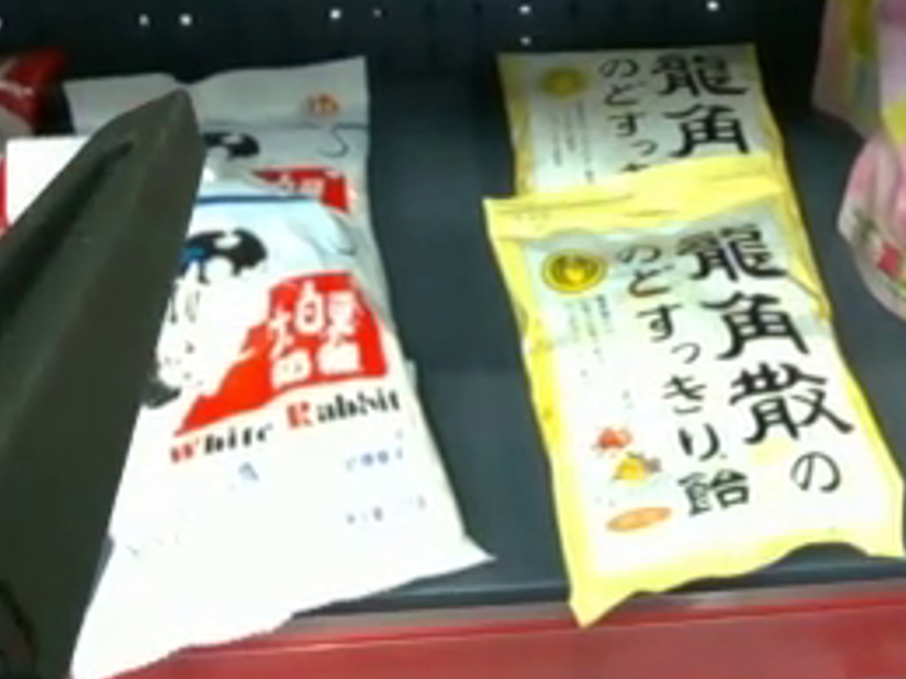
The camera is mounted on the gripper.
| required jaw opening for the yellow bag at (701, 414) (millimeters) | 104 |
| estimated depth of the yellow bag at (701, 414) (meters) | 0.371 |
